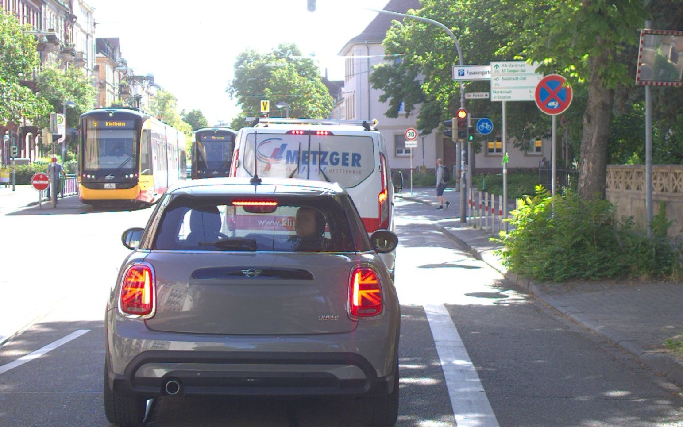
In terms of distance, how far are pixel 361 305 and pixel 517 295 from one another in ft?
35.8

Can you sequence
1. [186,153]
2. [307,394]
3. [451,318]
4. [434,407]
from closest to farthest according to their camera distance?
[307,394]
[434,407]
[451,318]
[186,153]

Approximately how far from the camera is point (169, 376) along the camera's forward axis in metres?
8.26

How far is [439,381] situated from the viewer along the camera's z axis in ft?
36.1

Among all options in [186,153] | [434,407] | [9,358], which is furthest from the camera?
[186,153]

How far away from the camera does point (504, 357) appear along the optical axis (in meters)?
12.7

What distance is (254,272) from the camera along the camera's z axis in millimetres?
8358

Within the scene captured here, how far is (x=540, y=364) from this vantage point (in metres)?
12.3

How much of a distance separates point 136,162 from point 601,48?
3203cm

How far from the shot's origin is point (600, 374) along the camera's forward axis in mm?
11883

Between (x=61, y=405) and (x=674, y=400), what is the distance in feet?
13.8

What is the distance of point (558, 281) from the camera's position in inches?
791

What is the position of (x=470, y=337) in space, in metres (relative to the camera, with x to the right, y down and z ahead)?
(1.19, 1.14, 14.00)

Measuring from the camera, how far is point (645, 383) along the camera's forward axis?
1140 centimetres

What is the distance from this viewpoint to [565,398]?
413 inches

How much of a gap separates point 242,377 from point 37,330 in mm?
6112

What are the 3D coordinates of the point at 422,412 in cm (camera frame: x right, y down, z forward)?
(51, 124, 955)

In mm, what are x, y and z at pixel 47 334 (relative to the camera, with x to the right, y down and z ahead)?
(-2638, 1081, 13571)

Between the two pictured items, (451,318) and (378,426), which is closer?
(378,426)

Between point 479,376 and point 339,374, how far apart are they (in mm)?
3234

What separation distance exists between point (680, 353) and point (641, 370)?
2.08 feet

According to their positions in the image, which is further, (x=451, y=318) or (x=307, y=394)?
(x=451, y=318)

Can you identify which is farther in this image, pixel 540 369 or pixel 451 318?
pixel 451 318
